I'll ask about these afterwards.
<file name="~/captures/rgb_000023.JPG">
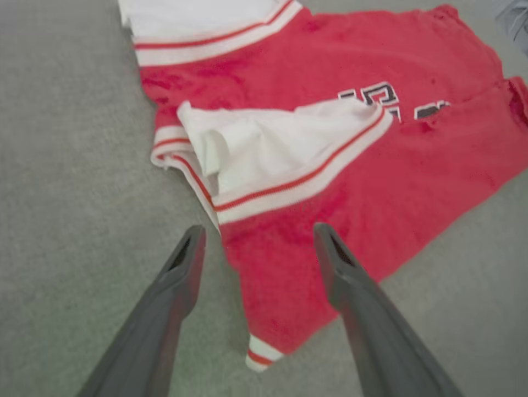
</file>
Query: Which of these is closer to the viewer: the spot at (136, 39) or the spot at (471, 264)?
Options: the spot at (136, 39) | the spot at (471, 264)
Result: the spot at (136, 39)
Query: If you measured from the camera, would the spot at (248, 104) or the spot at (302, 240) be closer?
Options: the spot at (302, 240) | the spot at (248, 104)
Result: the spot at (302, 240)
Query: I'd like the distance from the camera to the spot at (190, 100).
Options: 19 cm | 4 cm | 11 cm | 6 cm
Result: 19 cm
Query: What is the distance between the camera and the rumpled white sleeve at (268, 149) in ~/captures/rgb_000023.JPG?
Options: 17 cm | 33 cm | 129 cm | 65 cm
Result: 17 cm
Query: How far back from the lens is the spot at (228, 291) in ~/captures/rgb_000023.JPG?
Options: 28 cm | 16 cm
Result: 16 cm
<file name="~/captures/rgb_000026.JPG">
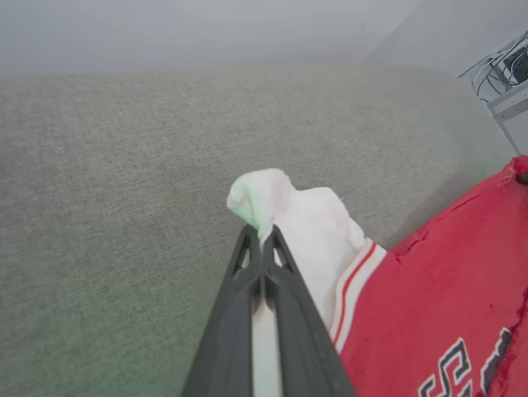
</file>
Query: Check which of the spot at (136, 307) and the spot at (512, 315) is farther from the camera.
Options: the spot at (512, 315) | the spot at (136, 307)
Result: the spot at (512, 315)
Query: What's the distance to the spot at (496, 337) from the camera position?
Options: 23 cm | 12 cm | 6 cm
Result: 23 cm
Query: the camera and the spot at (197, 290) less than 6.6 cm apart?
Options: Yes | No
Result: No
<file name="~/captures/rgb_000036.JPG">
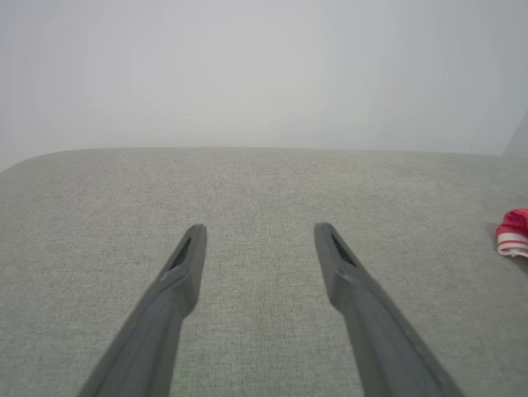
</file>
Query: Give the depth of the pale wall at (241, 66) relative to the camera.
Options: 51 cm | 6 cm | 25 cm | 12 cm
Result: 51 cm
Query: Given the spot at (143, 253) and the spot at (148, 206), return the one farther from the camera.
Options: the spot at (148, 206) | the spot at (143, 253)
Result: the spot at (148, 206)
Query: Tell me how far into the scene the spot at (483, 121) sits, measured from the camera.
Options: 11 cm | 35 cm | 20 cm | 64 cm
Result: 64 cm
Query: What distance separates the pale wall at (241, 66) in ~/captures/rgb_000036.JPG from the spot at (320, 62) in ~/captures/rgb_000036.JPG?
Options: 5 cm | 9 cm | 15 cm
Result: 15 cm
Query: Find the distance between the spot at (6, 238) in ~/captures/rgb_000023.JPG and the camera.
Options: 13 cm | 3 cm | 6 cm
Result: 13 cm
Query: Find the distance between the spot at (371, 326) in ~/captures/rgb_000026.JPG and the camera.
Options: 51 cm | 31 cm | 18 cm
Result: 18 cm
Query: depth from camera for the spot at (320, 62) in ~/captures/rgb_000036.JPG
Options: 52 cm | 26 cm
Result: 52 cm
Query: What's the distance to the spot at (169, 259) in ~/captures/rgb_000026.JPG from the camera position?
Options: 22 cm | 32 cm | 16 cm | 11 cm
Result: 16 cm
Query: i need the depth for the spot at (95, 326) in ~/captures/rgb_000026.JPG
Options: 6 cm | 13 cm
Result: 13 cm
